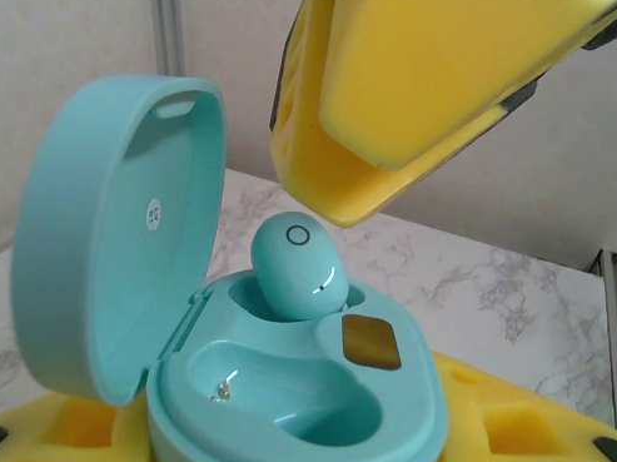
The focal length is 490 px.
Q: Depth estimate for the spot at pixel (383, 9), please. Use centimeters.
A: In this image, the depth of the spot at pixel (383, 9) is roughly 6.6 cm.
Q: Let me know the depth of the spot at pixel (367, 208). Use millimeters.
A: The z-distance from the camera to the spot at pixel (367, 208) is 92 mm.
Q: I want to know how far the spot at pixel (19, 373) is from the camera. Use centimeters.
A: Seen from the camera, the spot at pixel (19, 373) lies at a depth of 45.6 cm.
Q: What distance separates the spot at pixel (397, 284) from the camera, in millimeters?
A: Along the camera's viewing axis, the spot at pixel (397, 284) is 608 mm out.
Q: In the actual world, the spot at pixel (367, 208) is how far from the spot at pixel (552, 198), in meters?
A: The actual distance between the spot at pixel (367, 208) and the spot at pixel (552, 198) is close to 0.695 m.
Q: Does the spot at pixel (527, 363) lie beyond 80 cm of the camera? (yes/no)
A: no
